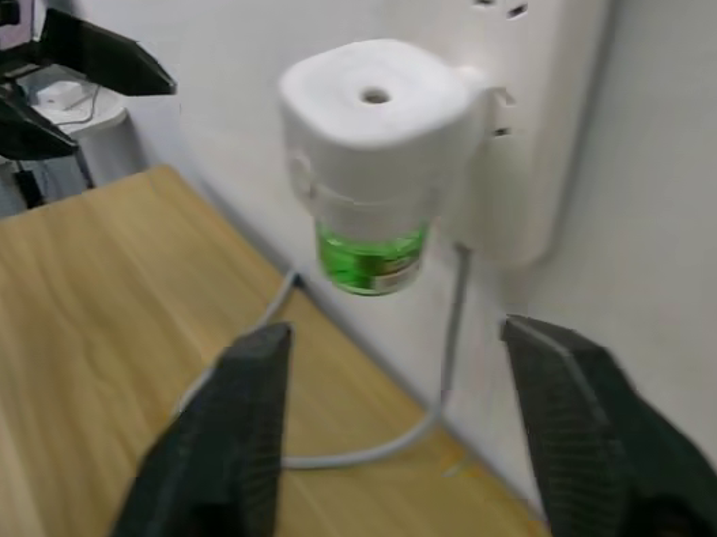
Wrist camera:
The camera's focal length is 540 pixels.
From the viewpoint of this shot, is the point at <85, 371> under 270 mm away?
nope
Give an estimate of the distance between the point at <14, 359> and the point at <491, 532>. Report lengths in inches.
17.1 in
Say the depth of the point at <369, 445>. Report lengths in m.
0.406 m
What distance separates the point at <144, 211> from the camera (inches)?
25.9 in
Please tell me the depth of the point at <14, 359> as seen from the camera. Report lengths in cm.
47.7 cm
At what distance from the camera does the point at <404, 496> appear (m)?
0.377 m
